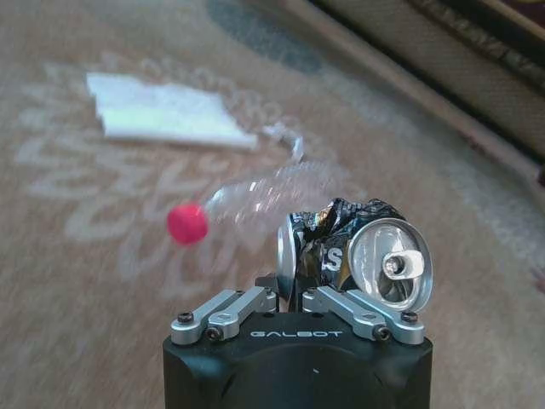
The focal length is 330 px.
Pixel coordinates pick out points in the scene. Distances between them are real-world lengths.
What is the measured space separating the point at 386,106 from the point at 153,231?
34.91 inches

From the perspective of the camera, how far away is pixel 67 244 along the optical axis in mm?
239

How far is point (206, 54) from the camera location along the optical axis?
615mm

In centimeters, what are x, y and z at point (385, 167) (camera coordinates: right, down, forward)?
(22.5, -7.5, 63.9)

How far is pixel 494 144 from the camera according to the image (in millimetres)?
1429

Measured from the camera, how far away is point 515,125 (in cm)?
161.1

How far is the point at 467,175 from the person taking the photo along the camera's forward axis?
2.850 ft

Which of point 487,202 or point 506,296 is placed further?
point 487,202

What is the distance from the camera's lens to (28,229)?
0.233 m

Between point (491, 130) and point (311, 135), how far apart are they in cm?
155.6

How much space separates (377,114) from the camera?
88.0cm

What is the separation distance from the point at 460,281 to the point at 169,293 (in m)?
0.412

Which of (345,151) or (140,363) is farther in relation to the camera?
(345,151)

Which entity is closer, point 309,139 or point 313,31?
point 309,139

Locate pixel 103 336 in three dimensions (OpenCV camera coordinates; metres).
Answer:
(-0.104, 0.082, 0.208)

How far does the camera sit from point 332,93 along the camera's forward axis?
817 mm

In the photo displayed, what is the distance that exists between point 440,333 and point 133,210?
0.347 metres
